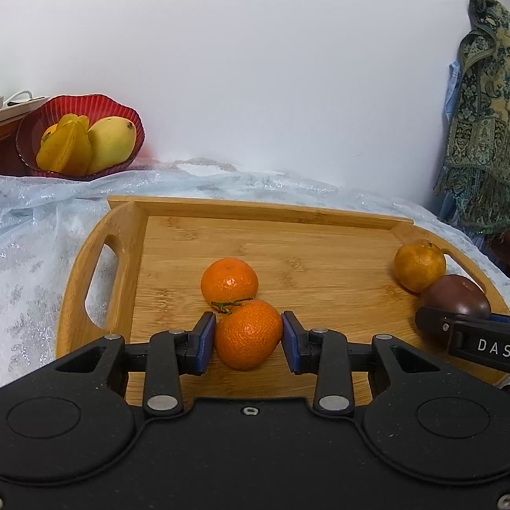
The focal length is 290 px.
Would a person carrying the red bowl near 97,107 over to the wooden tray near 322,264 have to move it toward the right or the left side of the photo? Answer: Right.
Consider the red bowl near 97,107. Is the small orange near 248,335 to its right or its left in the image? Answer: Right.
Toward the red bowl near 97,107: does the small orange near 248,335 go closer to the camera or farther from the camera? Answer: Farther.
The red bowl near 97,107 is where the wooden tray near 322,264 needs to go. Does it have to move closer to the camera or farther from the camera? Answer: Farther.
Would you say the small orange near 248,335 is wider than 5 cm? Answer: No.
